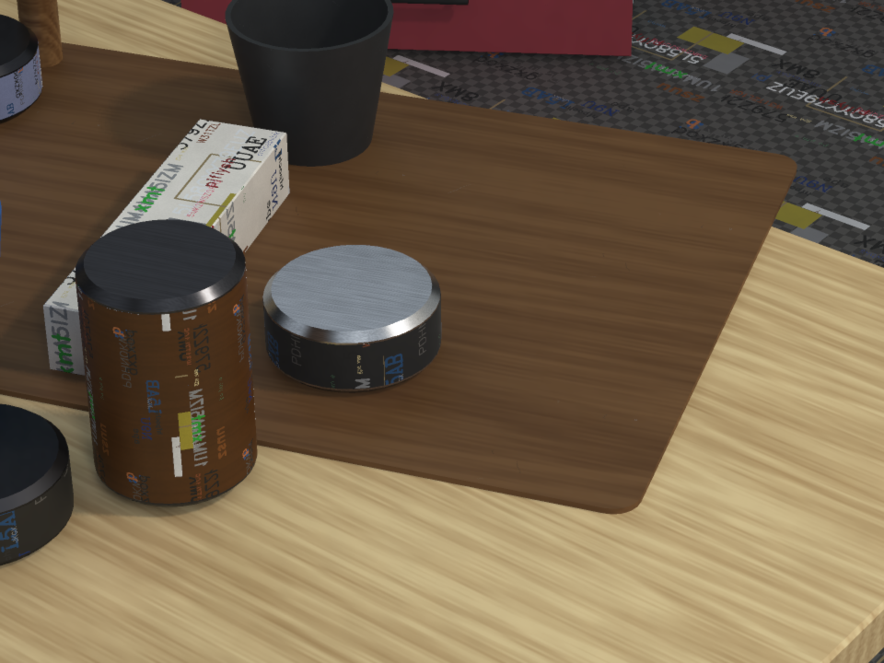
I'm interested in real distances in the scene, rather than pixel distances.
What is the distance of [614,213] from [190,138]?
225 millimetres

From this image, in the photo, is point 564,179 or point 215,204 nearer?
point 215,204

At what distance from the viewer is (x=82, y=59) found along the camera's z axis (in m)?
1.571

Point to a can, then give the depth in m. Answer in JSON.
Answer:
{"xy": [352, 319], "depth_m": 1.274}

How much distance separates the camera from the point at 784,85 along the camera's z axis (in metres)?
3.032

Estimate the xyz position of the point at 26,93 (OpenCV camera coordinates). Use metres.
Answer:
(-0.231, -0.132, 1.509)

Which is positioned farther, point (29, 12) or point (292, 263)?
point (29, 12)

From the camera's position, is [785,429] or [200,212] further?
[200,212]

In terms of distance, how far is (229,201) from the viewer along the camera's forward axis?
1361 millimetres

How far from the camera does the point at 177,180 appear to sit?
1379 millimetres

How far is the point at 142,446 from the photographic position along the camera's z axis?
119.0 centimetres

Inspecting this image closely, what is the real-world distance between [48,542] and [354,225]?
0.296m

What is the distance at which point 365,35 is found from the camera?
4.863 ft

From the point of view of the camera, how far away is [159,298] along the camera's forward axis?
1.152m

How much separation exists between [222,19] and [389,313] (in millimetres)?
1866

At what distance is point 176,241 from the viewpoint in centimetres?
119.0

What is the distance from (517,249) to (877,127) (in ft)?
5.339

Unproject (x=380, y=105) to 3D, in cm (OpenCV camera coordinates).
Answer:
(-3.4, -12.7, 152.0)
